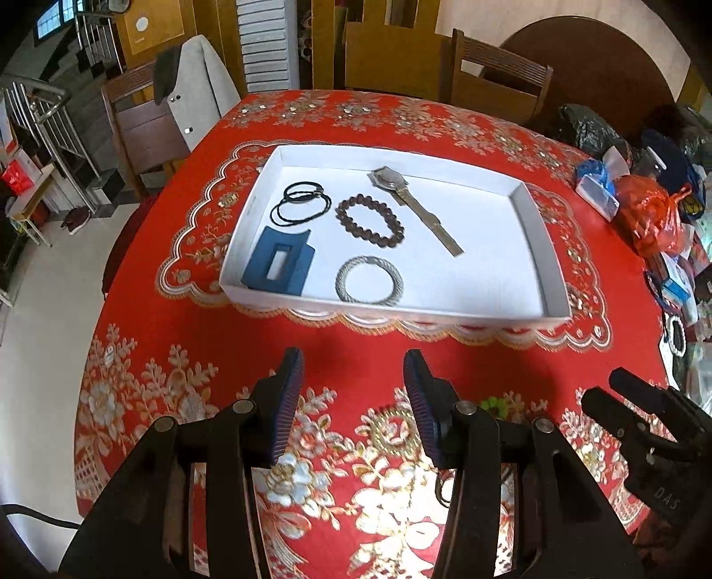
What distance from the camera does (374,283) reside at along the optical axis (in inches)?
9.89

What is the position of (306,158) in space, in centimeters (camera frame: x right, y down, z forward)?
(-6.0, -17.1, 32.1)

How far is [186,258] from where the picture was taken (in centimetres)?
26.0

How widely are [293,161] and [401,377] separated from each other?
0.288m

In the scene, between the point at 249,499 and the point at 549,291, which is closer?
the point at 249,499

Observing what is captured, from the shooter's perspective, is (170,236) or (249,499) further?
(170,236)

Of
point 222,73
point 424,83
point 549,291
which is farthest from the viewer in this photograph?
point 424,83

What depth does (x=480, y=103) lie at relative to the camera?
2.277ft

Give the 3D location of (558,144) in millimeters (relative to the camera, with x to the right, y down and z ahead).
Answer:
(528, -376, 479)

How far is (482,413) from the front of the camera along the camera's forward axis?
0.072m

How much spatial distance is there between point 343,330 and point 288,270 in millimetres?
69

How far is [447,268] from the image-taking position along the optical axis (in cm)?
26.5

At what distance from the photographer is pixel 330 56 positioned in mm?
721

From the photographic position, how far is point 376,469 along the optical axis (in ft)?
0.591

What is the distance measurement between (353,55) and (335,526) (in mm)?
1112

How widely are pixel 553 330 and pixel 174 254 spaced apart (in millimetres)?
433

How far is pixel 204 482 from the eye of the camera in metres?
0.161

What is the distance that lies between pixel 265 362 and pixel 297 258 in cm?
9.1

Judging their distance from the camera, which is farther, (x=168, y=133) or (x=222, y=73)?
(x=168, y=133)

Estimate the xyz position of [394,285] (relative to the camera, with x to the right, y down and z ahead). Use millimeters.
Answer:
(39, -5, 250)

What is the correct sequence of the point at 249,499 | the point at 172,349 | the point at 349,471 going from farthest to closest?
the point at 172,349 → the point at 349,471 → the point at 249,499

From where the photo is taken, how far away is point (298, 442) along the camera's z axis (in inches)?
7.36

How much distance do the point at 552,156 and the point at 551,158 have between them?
0.043ft
